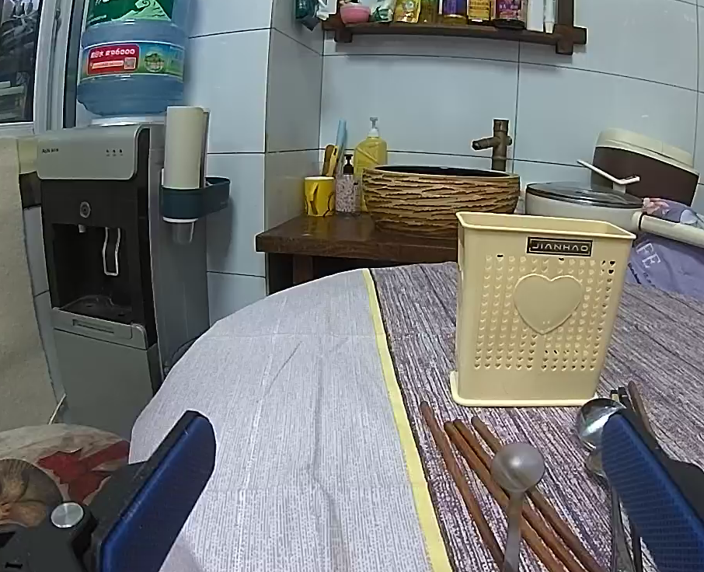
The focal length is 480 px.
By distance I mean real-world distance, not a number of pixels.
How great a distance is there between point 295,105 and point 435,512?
3.738 feet

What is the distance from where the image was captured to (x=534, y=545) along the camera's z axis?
0.750ft

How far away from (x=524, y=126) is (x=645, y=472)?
1.363 m

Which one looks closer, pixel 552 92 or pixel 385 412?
pixel 385 412

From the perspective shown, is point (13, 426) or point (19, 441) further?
point (13, 426)

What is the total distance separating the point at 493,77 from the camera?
1.250 metres

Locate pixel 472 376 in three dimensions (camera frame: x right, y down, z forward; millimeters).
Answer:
(98, 75, 380)

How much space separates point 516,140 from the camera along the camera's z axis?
128.7cm

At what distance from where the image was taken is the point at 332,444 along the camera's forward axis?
13.22 inches

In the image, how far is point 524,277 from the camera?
34.5 cm

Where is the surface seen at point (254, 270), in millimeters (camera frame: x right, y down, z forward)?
(-238, -38, 1151)

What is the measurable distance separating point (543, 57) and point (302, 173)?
30.63 inches

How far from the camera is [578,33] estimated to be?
1.112m

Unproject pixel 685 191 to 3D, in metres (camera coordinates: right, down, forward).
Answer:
(0.856, -0.244, 1.002)

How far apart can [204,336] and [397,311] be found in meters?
0.235

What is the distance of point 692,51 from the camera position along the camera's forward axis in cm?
106.3

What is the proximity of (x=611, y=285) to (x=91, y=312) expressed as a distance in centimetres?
101.6

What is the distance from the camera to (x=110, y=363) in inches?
38.57

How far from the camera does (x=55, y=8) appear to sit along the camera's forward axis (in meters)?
0.860

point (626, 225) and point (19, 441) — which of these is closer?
point (19, 441)

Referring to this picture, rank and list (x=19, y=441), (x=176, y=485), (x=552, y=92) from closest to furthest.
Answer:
1. (x=176, y=485)
2. (x=19, y=441)
3. (x=552, y=92)

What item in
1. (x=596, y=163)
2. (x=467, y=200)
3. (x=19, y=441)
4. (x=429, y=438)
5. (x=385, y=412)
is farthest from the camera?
(x=596, y=163)

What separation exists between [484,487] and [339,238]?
80.1 cm
